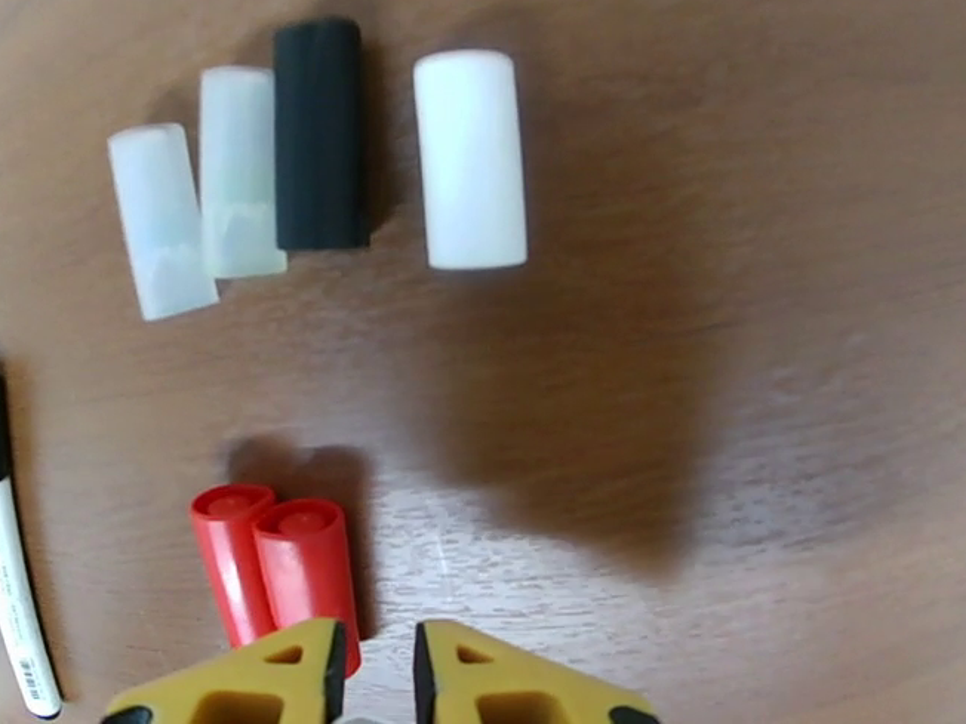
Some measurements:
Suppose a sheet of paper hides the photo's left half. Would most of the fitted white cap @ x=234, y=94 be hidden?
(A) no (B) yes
B
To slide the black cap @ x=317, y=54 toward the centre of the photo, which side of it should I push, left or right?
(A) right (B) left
B
